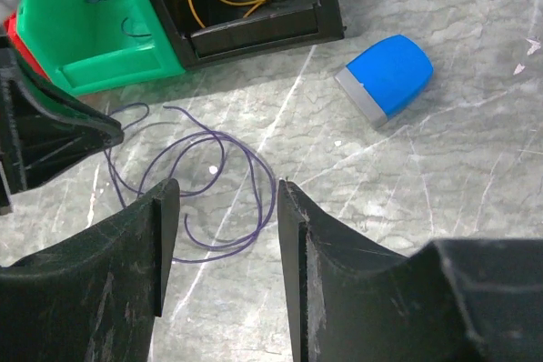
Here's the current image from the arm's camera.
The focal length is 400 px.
If you cut the picture in two and binned the half with the blue eraser, which half, left or right, did you bin?
(A) left
(B) right
Answer: B
Suppose the image is mirrored across its vertical midline. Is the blue eraser then right or left of centre?
(A) left
(B) right
Answer: A
Relative to the green bin at (x=95, y=59), is steering to the left a move toward or away from it?
(A) away from
(B) toward
Answer: B
